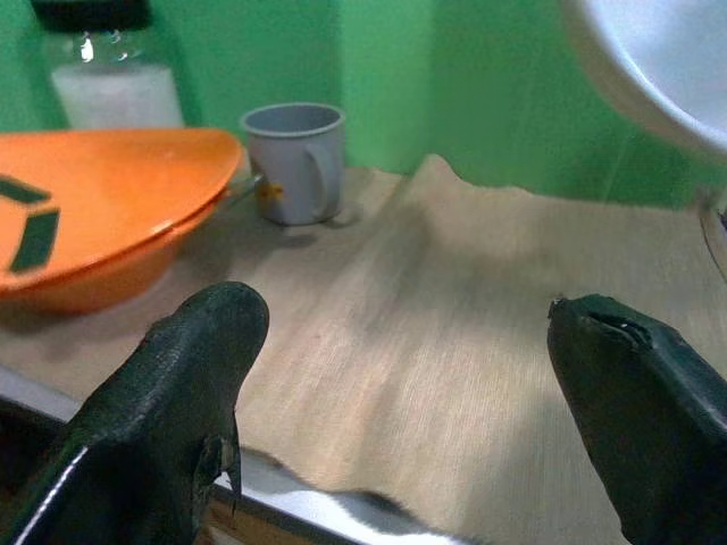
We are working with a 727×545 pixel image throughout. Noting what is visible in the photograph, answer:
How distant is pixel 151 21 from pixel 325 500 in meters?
0.425

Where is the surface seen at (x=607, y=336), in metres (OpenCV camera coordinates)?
(0.040, 0.011, 0.078)

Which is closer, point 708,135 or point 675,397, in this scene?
point 675,397

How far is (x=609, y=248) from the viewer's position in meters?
0.354

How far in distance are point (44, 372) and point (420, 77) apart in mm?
339

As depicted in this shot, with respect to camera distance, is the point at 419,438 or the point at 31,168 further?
the point at 31,168

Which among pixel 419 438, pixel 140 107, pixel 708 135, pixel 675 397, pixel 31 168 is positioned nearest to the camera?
pixel 675 397

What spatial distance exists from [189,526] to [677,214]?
0.437m

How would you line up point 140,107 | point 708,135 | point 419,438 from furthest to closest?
point 140,107 → point 419,438 → point 708,135

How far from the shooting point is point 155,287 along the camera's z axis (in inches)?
12.02

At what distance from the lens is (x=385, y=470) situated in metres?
0.206

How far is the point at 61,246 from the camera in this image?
0.871 feet

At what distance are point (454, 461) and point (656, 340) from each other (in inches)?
6.20

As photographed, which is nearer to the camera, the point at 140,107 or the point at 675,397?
the point at 675,397

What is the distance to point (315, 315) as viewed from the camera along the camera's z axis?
0.940 ft

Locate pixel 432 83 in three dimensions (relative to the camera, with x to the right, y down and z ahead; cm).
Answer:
(5.4, -15.8, 38.8)

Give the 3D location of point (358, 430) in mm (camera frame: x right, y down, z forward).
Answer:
(-4, 76, 222)

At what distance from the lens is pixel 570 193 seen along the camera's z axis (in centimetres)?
40.7

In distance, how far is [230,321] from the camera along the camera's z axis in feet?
0.273

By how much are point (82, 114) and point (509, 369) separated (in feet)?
1.300

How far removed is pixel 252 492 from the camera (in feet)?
0.655

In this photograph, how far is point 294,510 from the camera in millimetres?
195
